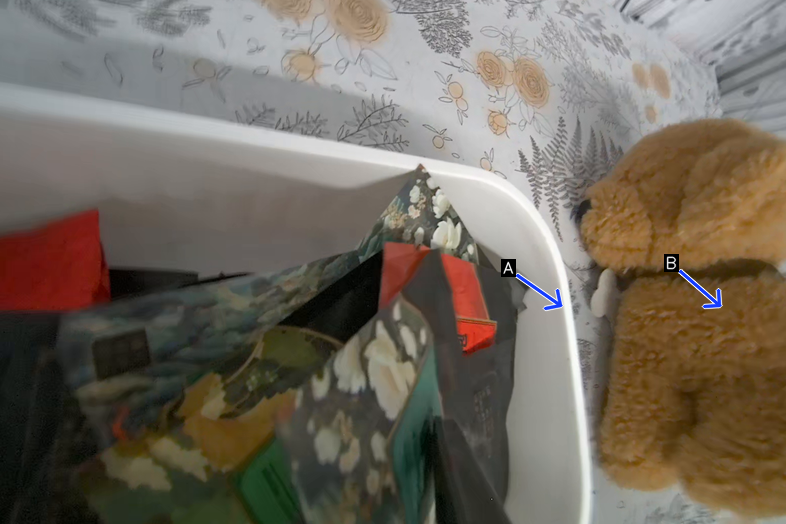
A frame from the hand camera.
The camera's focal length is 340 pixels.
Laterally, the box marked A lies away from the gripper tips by 3.0 inches to the right.
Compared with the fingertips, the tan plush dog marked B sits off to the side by 7.9 inches to the right.
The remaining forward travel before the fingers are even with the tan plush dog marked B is 4.3 inches.
